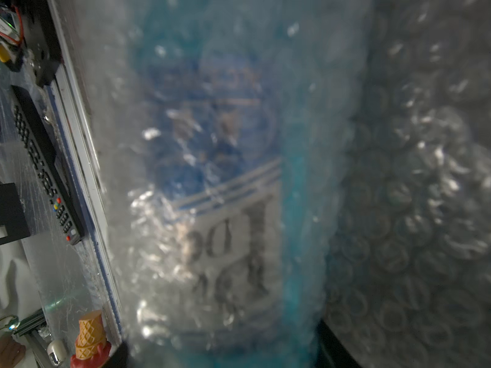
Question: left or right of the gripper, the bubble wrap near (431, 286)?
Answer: right

